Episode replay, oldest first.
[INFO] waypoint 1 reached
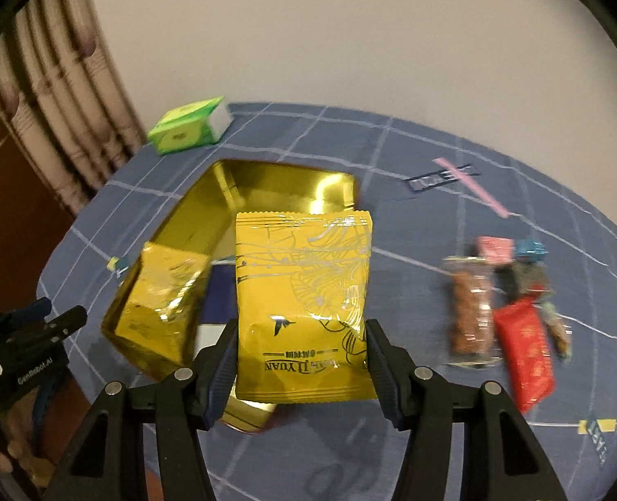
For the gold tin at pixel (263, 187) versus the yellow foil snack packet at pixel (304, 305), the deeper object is the gold tin.
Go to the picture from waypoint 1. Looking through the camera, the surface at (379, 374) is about 3.3 inches away.
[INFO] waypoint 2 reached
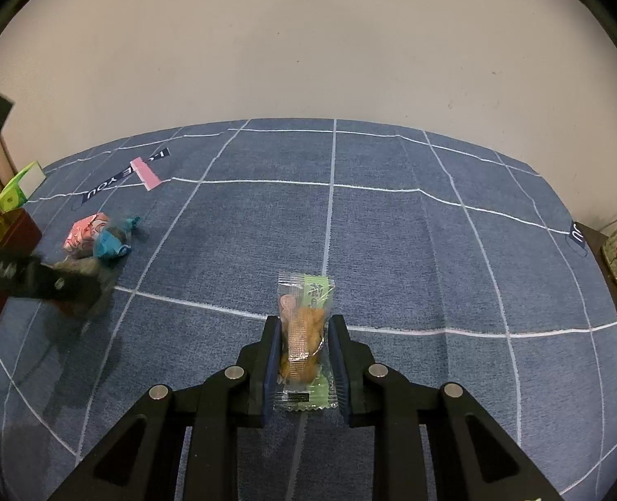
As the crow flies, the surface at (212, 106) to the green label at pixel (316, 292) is 13.8 inches.
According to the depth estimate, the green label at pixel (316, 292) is 5.0 inches from the camera.
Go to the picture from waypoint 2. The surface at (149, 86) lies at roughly 11.6 inches from the camera.
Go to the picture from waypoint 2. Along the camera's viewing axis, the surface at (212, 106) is 12.8 inches out.
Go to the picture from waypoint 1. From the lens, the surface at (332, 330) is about 4.1 inches away.
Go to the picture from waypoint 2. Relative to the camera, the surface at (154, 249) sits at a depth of 6.6 inches.
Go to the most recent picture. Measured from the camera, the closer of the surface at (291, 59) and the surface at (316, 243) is the surface at (316, 243).
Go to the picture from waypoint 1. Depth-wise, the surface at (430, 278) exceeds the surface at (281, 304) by 4.5 inches.
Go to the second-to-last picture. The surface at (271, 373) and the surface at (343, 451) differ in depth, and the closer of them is the surface at (271, 373).
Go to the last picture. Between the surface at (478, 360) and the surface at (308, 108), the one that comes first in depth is the surface at (478, 360).
